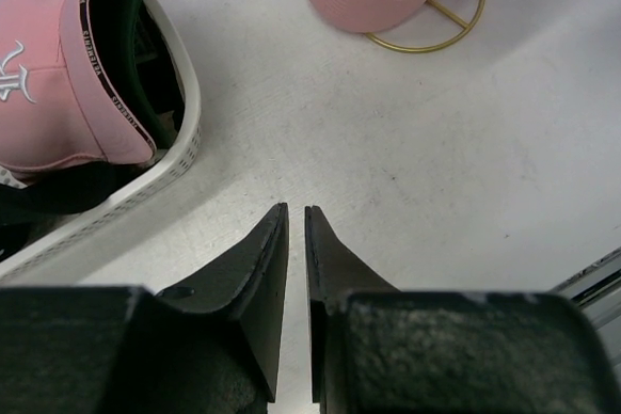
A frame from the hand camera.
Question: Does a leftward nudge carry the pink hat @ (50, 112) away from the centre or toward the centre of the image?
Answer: away from the centre

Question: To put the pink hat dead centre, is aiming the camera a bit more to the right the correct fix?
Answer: no

